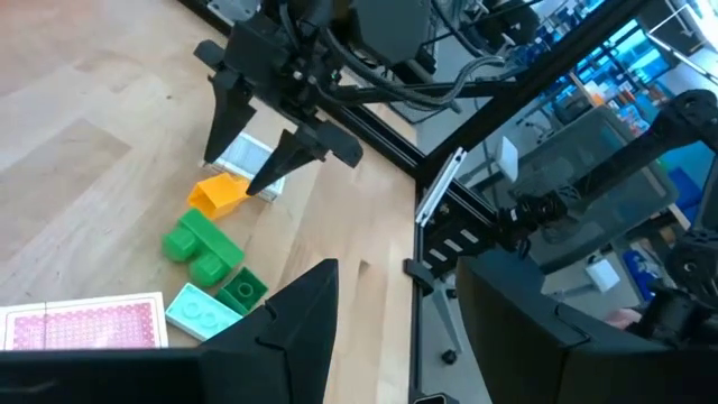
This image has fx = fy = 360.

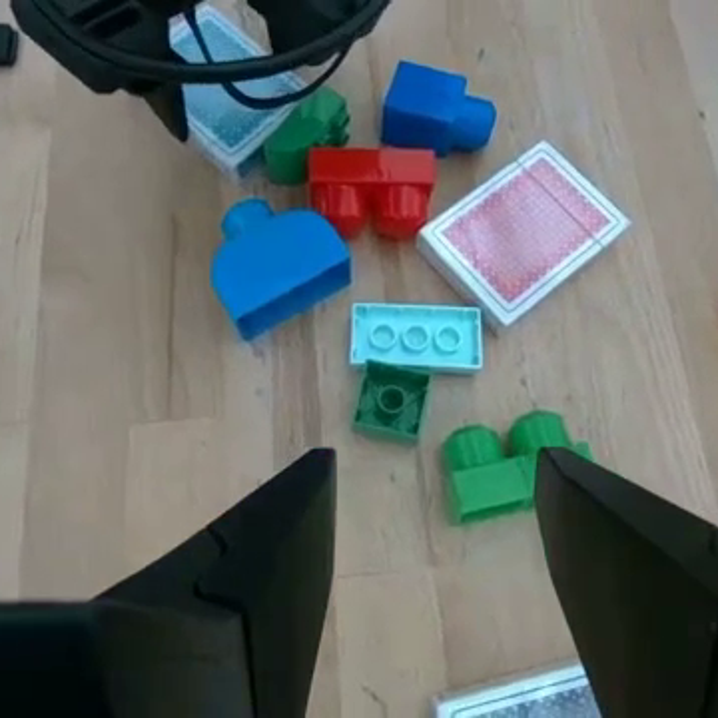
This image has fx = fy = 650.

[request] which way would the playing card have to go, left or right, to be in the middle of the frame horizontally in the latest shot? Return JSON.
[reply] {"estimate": "left"}
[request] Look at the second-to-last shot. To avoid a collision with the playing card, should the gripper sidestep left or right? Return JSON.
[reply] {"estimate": "right"}
